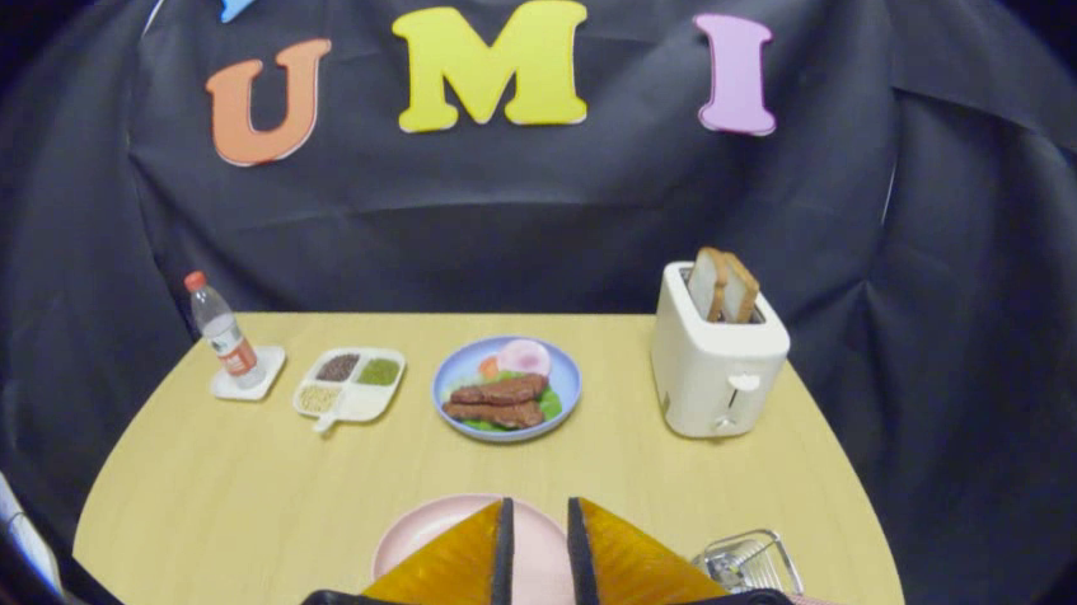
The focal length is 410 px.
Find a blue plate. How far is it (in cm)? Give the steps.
Position in the image: (459, 369)
Endpoints: (431, 388), (580, 388)
Apparent size = 580 - 431 = 149 px
True size: about 20.0 cm
Depth = focal length * true size / apparent size = 410 * 20.0 / 149 = 55.0 cm
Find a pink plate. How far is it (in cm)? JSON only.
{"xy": [544, 595], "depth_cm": 29.9}
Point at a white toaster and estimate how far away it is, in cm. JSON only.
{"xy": [720, 360], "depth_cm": 40.2}
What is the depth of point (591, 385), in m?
0.57
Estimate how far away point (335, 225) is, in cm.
70.0
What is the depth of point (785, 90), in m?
0.56
